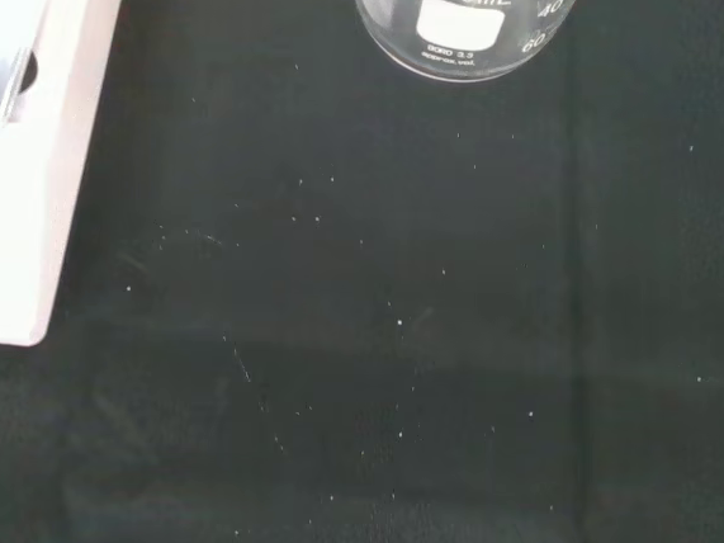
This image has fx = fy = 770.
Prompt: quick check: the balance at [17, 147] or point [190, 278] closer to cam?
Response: balance at [17, 147]

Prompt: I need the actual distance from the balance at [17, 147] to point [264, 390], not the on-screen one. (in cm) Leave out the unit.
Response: 14.6

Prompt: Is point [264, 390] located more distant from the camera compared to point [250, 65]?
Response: Nope

